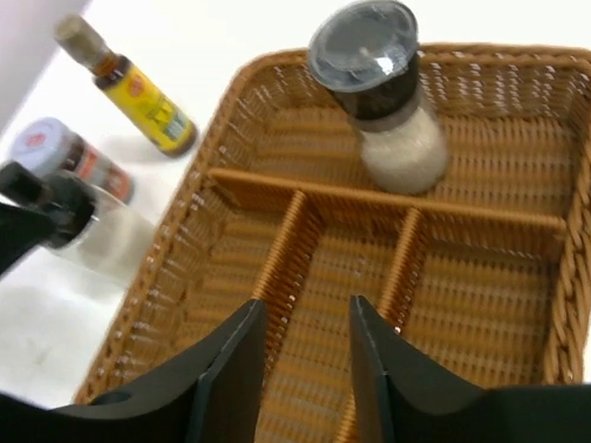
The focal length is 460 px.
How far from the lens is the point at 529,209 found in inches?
12.09

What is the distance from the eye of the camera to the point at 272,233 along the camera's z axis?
0.382 meters

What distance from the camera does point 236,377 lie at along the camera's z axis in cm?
10.3

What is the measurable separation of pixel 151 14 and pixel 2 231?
460 mm

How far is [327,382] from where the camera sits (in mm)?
308

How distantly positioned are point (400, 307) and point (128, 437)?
0.240 m

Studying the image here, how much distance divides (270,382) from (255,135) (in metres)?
0.216

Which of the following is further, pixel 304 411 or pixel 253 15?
pixel 253 15

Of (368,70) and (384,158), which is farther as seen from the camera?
(384,158)

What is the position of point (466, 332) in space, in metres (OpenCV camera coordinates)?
(0.110, 0.071, 0.287)

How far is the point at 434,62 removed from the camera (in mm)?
337

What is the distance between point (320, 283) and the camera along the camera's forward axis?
346mm

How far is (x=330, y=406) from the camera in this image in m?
0.300

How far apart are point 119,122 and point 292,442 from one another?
420 millimetres

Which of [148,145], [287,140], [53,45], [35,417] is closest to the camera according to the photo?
[35,417]

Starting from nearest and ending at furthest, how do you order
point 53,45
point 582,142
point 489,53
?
point 582,142
point 489,53
point 53,45

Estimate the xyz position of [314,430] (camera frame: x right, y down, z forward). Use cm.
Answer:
(1.3, 13.8, 29.7)

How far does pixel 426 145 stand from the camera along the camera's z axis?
0.310m

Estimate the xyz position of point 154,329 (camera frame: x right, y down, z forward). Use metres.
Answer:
(-0.108, 0.083, 0.354)

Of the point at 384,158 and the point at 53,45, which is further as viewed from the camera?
the point at 53,45

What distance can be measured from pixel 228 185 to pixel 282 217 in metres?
0.050

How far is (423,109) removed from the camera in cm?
29.3

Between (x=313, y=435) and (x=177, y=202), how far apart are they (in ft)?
0.662
